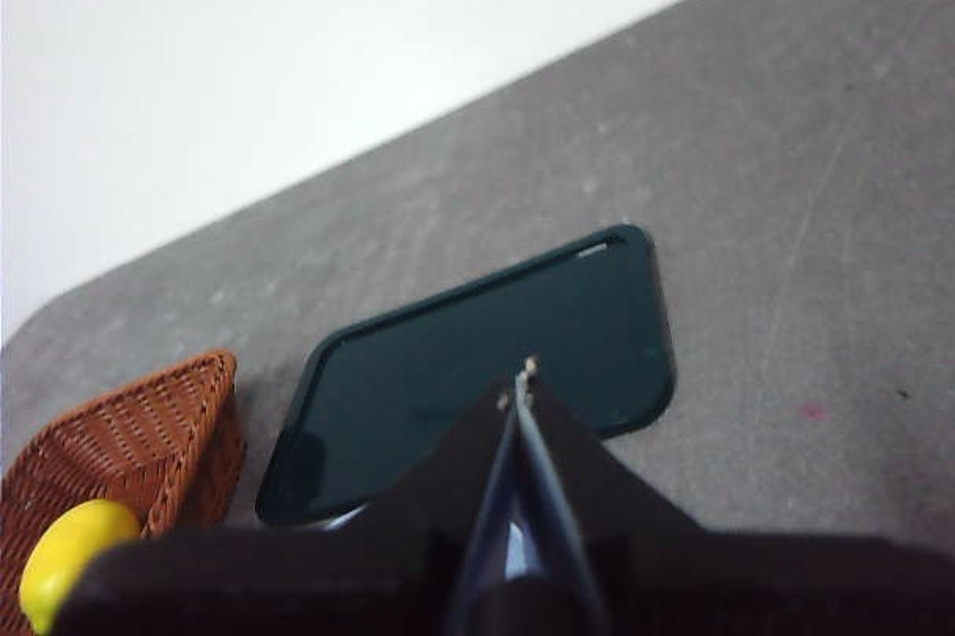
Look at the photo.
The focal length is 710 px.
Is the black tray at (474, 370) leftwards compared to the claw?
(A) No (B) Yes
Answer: B
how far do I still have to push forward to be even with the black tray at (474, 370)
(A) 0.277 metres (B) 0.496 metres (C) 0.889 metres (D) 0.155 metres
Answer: A
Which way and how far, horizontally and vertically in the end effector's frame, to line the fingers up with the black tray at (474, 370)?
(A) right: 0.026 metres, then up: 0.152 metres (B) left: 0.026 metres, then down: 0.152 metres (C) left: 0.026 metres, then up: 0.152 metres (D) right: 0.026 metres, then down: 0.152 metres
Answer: B
